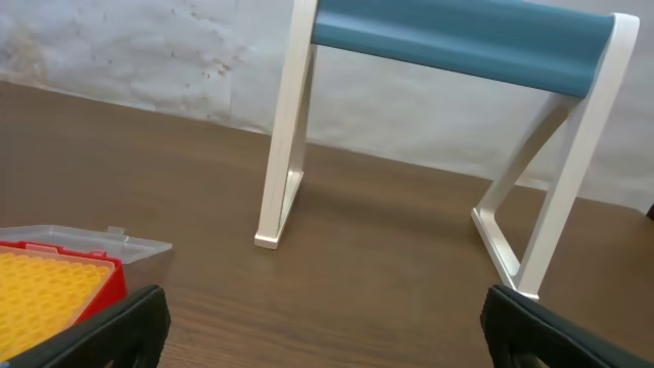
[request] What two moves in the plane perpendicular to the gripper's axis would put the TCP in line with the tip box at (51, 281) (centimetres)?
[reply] Move 18.1 cm left and 8.4 cm down.
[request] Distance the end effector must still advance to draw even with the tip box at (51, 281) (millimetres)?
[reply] 85 mm.
